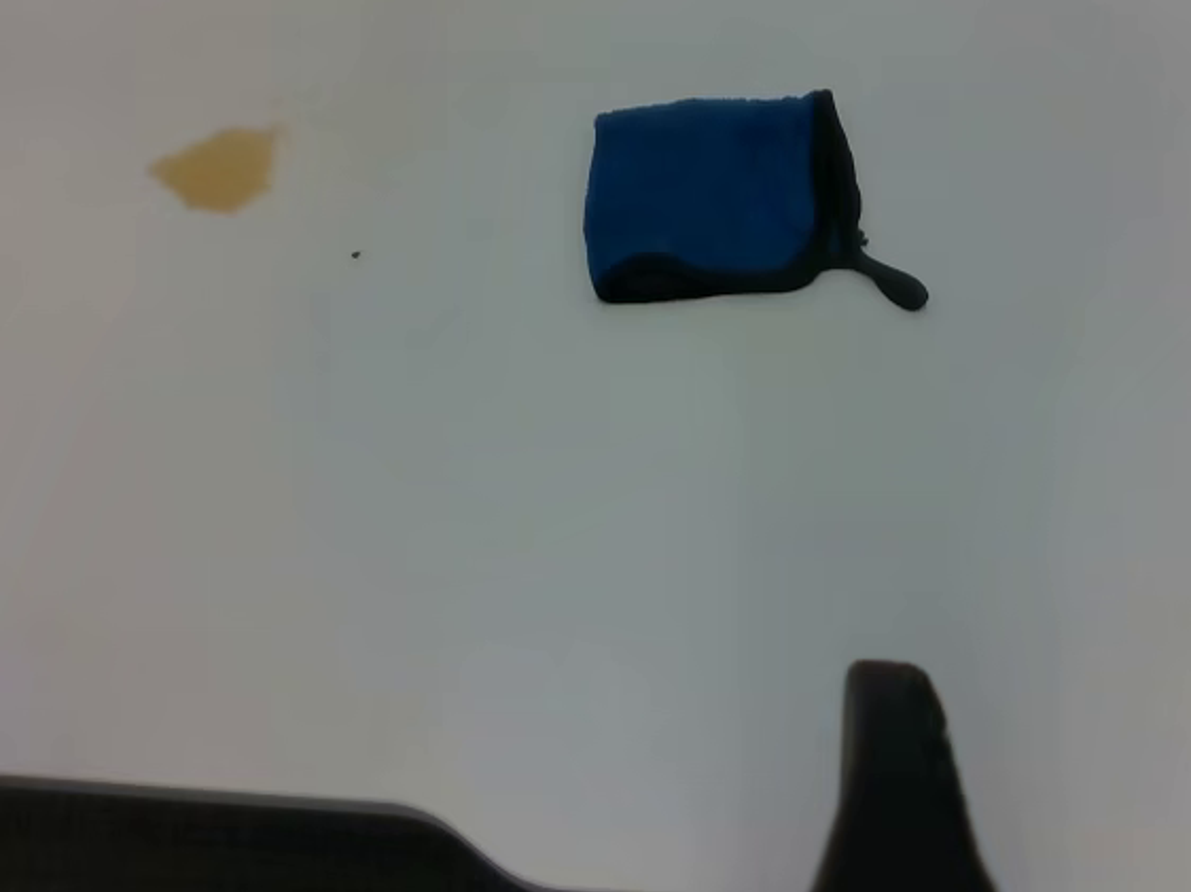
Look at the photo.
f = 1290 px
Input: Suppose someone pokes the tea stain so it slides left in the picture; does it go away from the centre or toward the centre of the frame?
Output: Away from the centre
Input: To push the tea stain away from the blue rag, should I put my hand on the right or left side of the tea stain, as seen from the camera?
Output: Right
